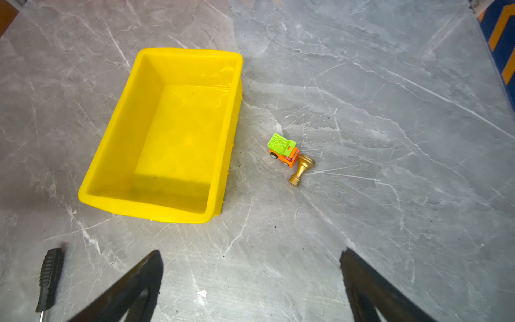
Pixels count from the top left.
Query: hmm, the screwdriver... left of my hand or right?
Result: left
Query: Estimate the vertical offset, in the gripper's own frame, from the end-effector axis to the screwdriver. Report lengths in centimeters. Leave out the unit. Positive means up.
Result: -16.0
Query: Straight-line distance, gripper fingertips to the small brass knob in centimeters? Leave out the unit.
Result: 19.8
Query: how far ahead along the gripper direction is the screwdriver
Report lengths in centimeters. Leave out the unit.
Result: 10.8
